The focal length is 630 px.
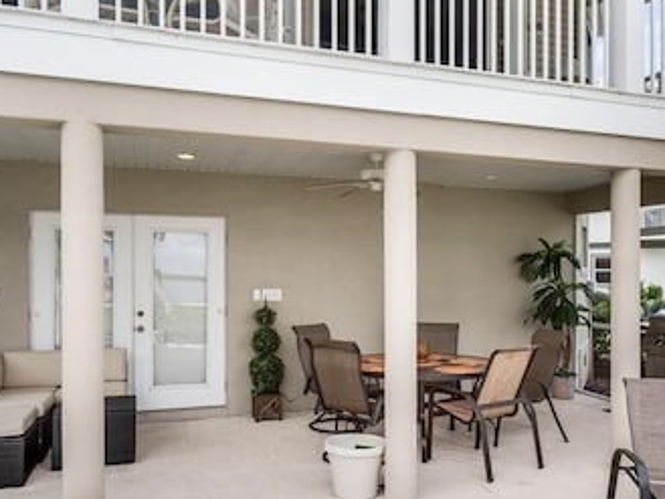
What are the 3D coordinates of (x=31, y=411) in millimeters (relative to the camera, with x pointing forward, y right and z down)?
(4995, -2323, 1265)

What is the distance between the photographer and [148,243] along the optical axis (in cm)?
671

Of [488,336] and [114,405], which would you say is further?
[488,336]

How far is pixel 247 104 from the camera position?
396cm

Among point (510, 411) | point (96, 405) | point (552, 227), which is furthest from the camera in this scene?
point (552, 227)

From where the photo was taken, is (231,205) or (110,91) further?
(231,205)

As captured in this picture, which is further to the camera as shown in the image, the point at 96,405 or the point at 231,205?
the point at 231,205

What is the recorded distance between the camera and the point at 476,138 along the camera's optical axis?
4.40 m

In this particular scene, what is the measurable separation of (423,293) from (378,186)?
2251 mm

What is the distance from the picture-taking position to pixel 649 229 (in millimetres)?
7879

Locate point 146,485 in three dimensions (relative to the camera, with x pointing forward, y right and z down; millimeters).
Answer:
(4544, -1326, 1709)

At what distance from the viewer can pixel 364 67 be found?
4.13m

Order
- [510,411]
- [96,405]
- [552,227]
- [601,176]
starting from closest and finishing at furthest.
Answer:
[96,405]
[510,411]
[601,176]
[552,227]

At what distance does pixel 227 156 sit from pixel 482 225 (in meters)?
3.55

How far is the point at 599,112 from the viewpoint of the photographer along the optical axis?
4646mm

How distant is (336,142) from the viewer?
13.6ft

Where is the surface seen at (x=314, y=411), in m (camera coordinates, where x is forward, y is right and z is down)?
(7.05, -0.19, 1.84)

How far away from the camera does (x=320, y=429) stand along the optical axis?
618cm

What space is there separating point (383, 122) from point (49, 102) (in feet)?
6.51

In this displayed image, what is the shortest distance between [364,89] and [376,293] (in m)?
3.64

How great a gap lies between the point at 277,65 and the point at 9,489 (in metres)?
3.48

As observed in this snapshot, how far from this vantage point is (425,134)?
429 centimetres

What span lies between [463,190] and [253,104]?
177 inches
